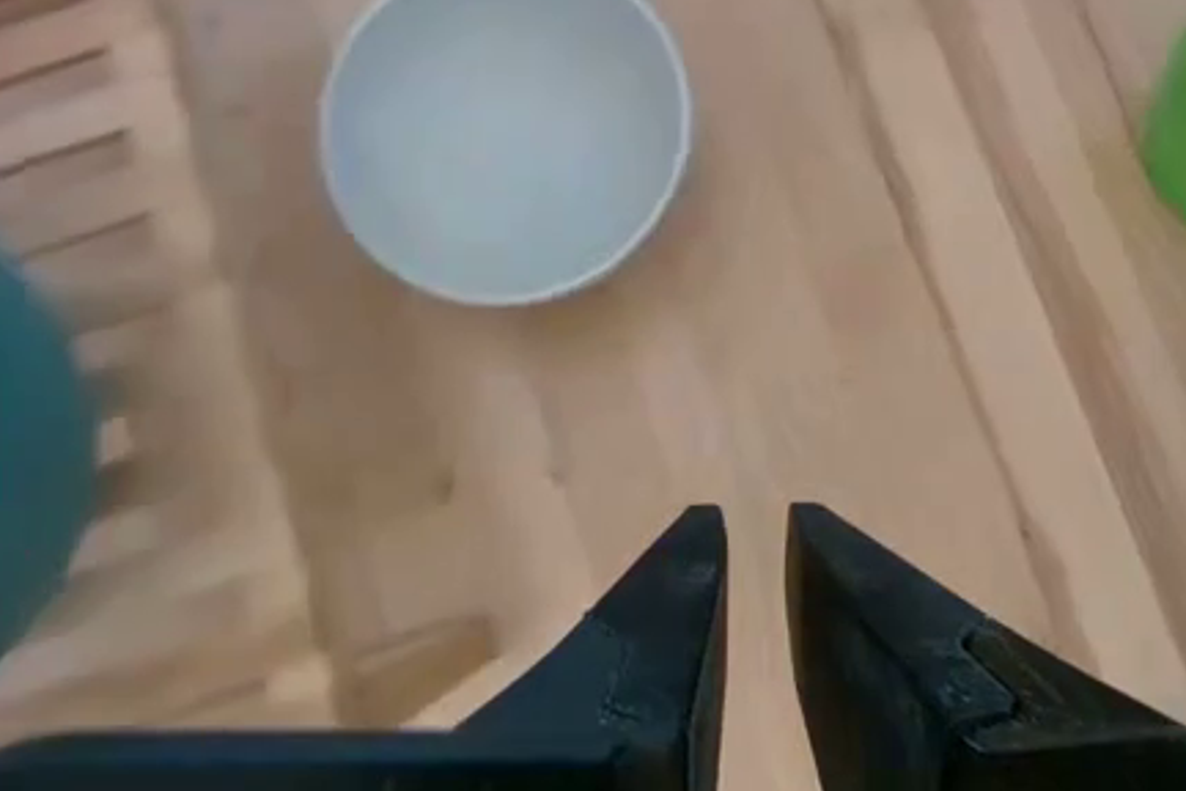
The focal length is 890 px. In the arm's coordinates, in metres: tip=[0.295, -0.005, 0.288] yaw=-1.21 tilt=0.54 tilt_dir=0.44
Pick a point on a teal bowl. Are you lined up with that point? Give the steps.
Teal bowl: pixel (34, 399)
Going straight down, the gripper lands at: (745, 557)
Offset right in the image ≈ -0.154 m
Offset up in the image ≈ 0.033 m
Image right, in the arm's axes = (cos(yaw), sin(yaw)) = (cos(-1.21), sin(-1.21)) = (0.353, -0.936)
Image up, in the arm's axes = (-sin(yaw), cos(yaw)) = (0.936, 0.353)
Move = offset right × image right + offset up × image up = -0.154 × (0.353, -0.936) + 0.033 × (0.936, 0.353) = (-0.023, 0.156) m
Target = tip + move = (0.295, -0.005) + (-0.023, 0.156) = (0.272, 0.151) m
Distance to move = √((-0.023)² + 0.156²) = 0.158 m
Lined up (within 0.02 m)? 0.158 ≥ 0.02, so no
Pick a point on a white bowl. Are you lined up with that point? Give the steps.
White bowl: pixel (503, 138)
Going straight down, the gripper lands at: (745, 557)
Offset right in the image ≈ -0.108 m
Offset up in the image ≈ 0.189 m
Image right, in the arm's axes = (cos(yaw), sin(yaw)) = (cos(-1.21), sin(-1.21)) = (0.353, -0.936)
Image up, in the arm's axes = (-sin(yaw), cos(yaw)) = (0.936, 0.353)
Move = offset right × image right + offset up × image up = -0.108 × (0.353, -0.936) + 0.189 × (0.936, 0.353) = (0.139, 0.168) m
Target = tip + move = (0.295, -0.005) + (0.139, 0.168) = (0.434, 0.163) m
Distance to move = √(0.139² + 0.168²) = 0.218 m
Lined up (within 0.02 m)? 0.218 ≥ 0.02, so no
